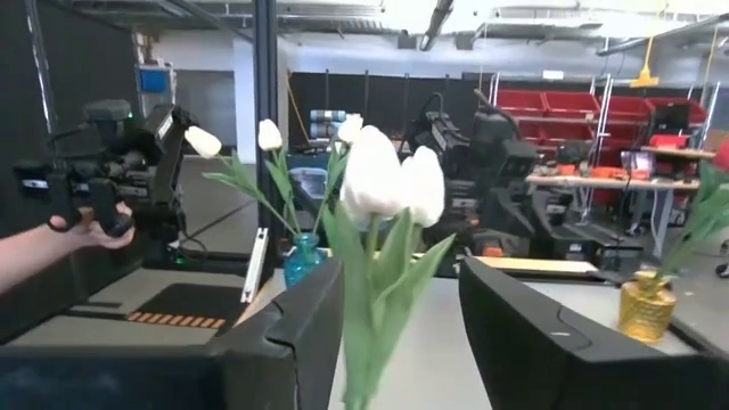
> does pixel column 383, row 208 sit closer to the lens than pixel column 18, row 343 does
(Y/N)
Y
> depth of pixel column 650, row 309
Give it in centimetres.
56.9
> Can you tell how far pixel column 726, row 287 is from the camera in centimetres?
275.4
